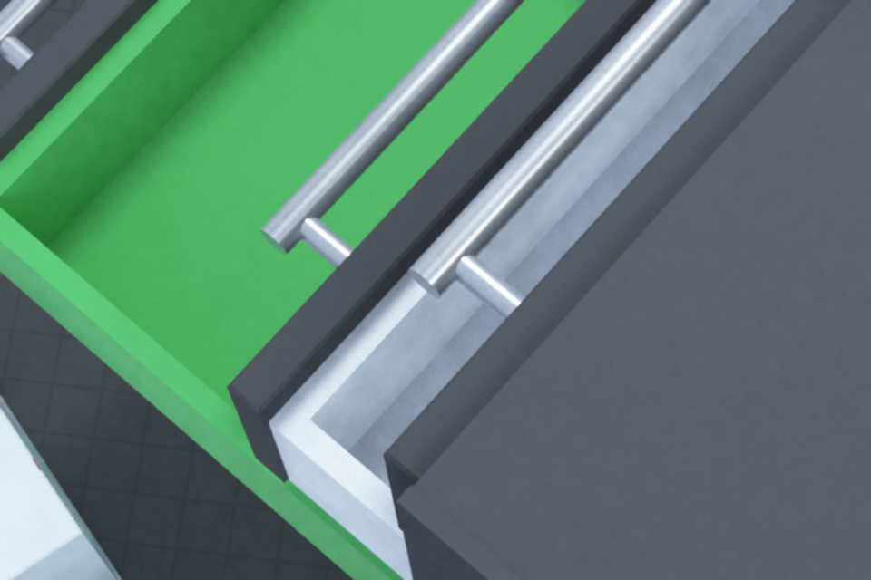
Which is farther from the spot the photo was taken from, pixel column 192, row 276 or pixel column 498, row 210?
I think pixel column 192, row 276.
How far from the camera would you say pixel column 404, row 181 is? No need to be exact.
The depth is 37 in.
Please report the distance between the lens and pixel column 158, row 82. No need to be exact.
36 in, roughly.
